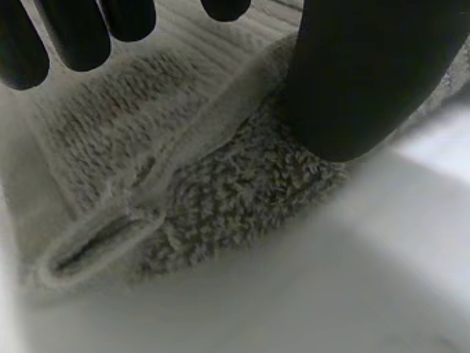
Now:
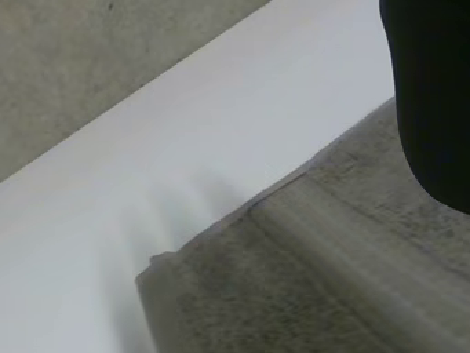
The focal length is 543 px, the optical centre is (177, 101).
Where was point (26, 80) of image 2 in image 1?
out of view
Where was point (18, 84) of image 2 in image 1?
out of view
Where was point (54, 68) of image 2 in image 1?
out of view
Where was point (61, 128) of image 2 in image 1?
out of view
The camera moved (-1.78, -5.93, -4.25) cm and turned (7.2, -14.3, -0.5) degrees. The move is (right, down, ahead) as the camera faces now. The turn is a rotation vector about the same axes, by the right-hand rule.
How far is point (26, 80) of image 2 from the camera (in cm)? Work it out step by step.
In image 1: out of view, so can't triangulate
Estimated depth ≈ 60.1 cm
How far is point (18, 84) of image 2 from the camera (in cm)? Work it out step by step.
In image 1: out of view, so can't triangulate
Estimated depth ≈ 59.9 cm
